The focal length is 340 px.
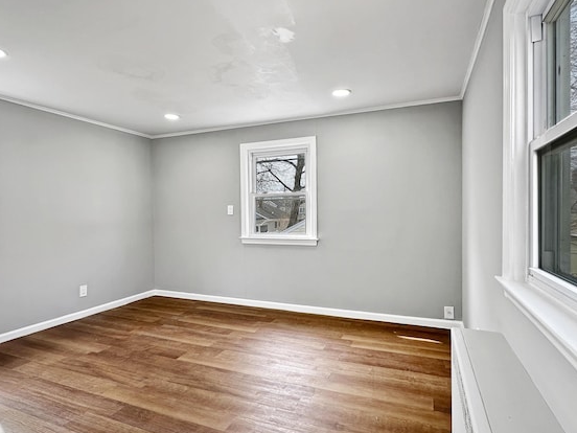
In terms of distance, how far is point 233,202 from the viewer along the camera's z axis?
14.7ft

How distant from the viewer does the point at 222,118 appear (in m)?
4.09

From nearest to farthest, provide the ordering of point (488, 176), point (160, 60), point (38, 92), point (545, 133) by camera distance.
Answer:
1. point (545, 133)
2. point (488, 176)
3. point (160, 60)
4. point (38, 92)

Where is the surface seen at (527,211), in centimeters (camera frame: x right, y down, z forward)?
(93, -2, 138)

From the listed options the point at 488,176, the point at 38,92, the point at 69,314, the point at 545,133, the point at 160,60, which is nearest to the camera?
the point at 545,133

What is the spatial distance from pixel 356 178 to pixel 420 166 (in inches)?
26.2

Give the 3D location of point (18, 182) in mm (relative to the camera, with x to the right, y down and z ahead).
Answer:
(-2714, -339, 3286)

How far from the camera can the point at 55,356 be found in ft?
9.35

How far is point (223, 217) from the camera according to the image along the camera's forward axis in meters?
4.54

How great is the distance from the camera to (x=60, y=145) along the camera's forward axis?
369cm

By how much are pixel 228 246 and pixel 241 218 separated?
44 cm

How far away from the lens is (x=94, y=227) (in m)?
4.08

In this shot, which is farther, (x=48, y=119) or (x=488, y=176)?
(x=48, y=119)

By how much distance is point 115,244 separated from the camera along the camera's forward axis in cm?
438

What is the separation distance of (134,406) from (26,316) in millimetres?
2136

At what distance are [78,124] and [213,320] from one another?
2.78 metres

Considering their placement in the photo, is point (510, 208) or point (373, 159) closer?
point (510, 208)

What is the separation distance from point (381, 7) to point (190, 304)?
392 centimetres

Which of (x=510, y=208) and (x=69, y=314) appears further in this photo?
(x=69, y=314)

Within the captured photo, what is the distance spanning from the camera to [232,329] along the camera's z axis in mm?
3538

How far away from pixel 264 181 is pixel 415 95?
6.45 feet

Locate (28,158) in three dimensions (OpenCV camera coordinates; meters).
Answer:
(-2.68, -0.60, 3.38)

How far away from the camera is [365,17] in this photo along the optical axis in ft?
6.71
